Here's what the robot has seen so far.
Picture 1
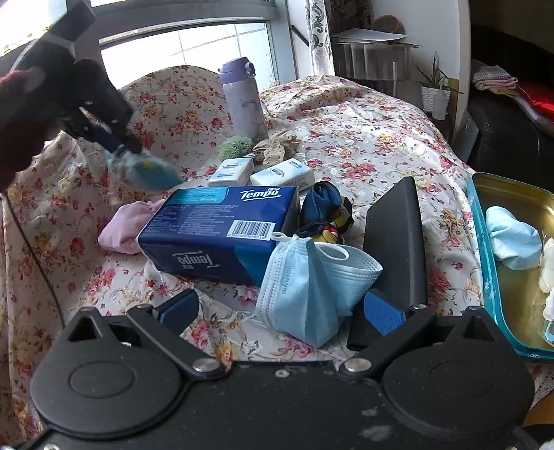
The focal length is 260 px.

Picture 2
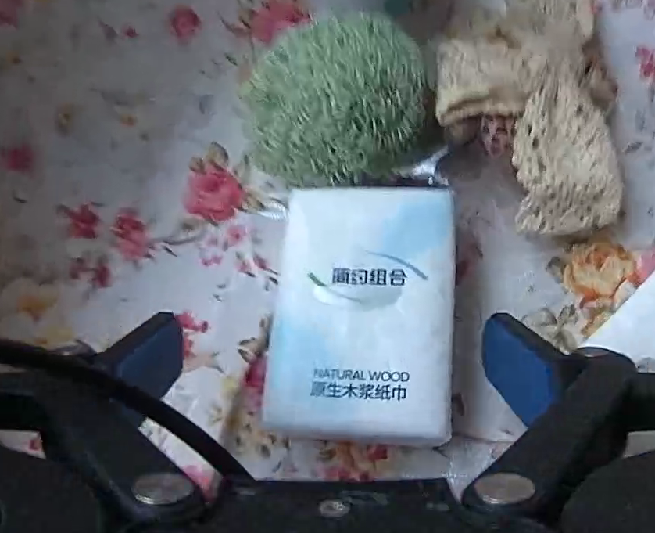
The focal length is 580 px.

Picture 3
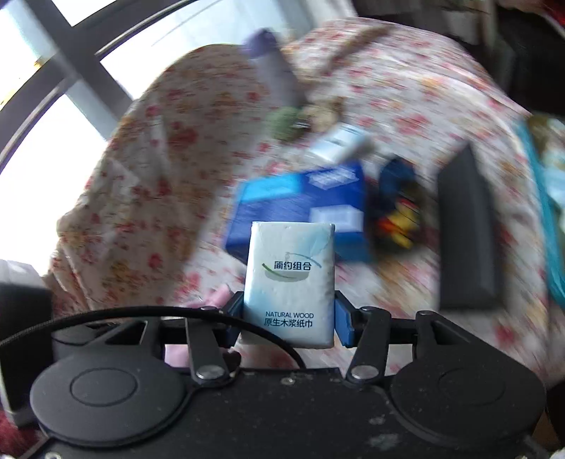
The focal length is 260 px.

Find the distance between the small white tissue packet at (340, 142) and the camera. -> 12.8 inches.
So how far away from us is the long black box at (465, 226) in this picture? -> 7.3 inches.
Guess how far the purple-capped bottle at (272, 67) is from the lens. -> 14.6 inches.
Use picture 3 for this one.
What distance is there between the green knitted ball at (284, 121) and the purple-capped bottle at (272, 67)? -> 3.9 inches.
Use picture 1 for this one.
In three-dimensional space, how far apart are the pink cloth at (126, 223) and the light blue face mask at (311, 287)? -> 9.6 inches.
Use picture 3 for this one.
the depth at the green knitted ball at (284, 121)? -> 15.5 inches.
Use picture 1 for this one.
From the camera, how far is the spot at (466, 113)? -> 33.1 inches.
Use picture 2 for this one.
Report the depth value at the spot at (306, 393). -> 5.9 inches.
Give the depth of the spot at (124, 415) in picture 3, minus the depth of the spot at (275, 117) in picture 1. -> -20.7 inches.
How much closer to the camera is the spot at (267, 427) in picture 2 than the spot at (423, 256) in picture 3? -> 3.2 inches.
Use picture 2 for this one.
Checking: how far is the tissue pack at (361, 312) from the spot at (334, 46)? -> 3.0 inches.
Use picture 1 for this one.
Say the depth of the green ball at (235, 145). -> 15.9 inches.
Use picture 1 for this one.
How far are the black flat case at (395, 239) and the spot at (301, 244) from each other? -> 3.3 inches.
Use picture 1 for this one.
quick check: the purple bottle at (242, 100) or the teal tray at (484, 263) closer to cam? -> The teal tray.
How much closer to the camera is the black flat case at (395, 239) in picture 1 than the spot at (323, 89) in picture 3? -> 10.2 inches.
